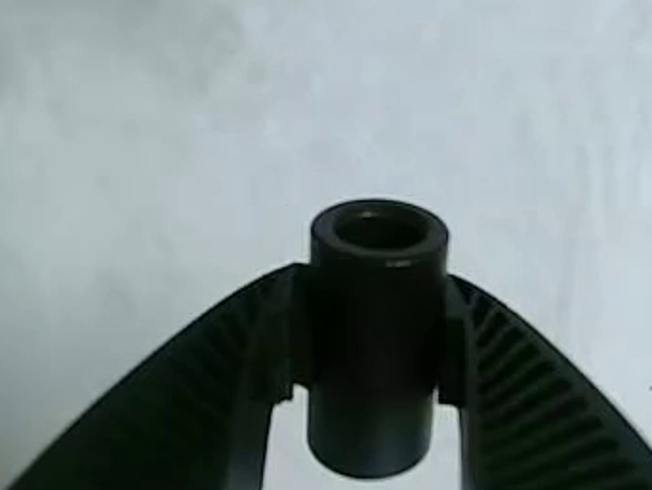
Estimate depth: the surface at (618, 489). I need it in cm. I'd estimate 8.7 centimeters.
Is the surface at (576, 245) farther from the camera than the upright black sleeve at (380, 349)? yes
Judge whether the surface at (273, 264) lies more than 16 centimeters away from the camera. yes
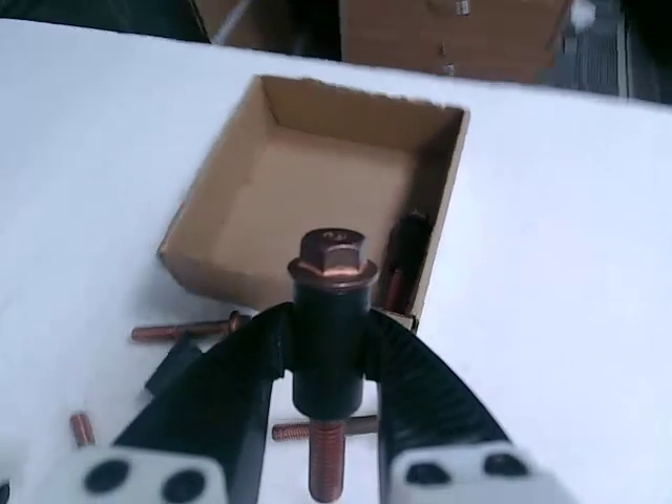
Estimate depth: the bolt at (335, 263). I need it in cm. I'd estimate 11.2 centimeters.
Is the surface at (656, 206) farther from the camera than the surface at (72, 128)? no
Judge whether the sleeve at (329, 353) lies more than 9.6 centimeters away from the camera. yes
